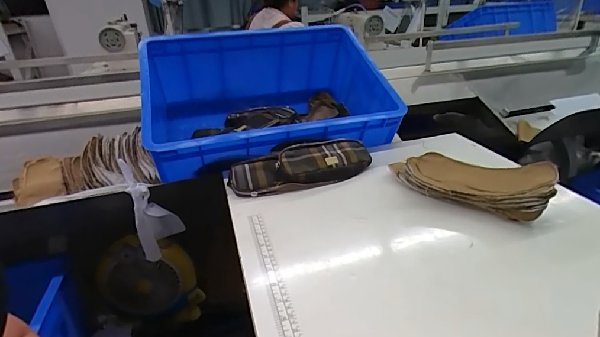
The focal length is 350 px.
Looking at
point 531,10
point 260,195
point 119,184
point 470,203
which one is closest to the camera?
point 470,203

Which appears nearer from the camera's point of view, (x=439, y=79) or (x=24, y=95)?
(x=24, y=95)

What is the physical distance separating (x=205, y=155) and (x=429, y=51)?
0.836 metres

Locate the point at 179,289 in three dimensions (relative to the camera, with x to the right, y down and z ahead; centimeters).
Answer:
(-30.5, 30.6, 87.3)

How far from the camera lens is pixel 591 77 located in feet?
4.574

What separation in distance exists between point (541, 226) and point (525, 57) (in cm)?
105.9

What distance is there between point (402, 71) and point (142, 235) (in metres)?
0.959

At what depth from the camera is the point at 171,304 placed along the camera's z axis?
34.56 inches

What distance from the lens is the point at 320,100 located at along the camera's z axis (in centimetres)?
94.9

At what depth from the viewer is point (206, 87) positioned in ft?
2.893

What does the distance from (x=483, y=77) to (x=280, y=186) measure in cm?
94.3

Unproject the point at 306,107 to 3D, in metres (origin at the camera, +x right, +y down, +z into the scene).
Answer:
(0.017, -0.166, 0.938)

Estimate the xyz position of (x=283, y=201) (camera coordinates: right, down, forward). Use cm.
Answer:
(-2.7, 5.5, 57.4)

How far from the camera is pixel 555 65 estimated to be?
4.334 ft

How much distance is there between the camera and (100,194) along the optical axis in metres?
0.623

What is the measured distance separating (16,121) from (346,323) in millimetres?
907

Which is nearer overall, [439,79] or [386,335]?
[386,335]

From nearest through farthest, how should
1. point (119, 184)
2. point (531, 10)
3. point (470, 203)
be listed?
point (470, 203) → point (119, 184) → point (531, 10)

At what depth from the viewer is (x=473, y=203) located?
0.505 m

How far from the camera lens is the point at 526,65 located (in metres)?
1.278

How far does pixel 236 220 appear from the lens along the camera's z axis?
0.521m

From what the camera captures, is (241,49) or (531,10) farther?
(531,10)

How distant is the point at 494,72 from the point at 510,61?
122 mm
